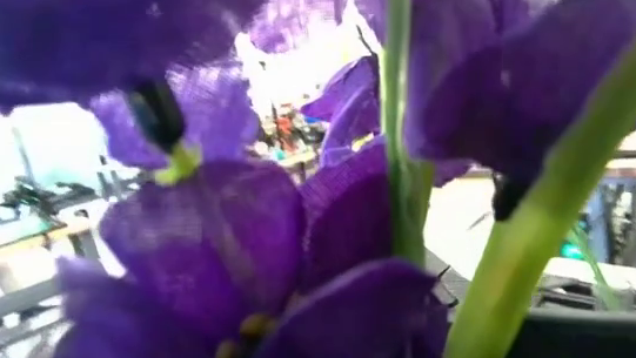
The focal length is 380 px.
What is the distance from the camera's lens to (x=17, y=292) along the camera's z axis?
2.512 metres

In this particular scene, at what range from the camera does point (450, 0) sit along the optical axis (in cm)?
7.1

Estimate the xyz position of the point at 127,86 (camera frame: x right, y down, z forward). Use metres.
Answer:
(-0.034, -0.017, 0.070)

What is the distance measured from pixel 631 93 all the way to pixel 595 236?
182.2cm

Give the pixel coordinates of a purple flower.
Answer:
(309, 193)

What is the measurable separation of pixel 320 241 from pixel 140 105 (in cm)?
4.3

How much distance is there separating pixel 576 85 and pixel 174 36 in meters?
0.072

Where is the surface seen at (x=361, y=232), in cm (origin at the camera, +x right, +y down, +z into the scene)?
(0.9, 1.1, 8.0)

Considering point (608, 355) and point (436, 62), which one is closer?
point (608, 355)

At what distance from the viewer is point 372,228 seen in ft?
0.267

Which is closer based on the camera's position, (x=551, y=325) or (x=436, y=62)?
(x=551, y=325)

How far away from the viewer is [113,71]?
0.067 metres

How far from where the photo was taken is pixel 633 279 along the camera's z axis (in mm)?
649

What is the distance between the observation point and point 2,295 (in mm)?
2489

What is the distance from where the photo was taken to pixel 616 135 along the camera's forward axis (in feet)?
0.201

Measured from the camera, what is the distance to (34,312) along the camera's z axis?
2.501m
